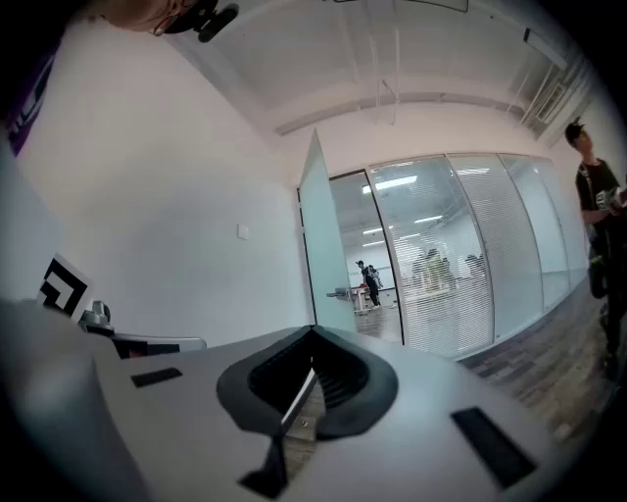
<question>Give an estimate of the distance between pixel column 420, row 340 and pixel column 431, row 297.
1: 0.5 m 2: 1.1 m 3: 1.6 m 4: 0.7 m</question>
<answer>1</answer>
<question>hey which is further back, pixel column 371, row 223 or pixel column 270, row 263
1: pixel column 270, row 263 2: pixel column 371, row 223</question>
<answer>2</answer>
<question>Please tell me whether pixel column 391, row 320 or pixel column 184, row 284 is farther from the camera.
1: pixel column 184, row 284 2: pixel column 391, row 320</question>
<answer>2</answer>
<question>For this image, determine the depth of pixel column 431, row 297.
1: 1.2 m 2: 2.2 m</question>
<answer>1</answer>
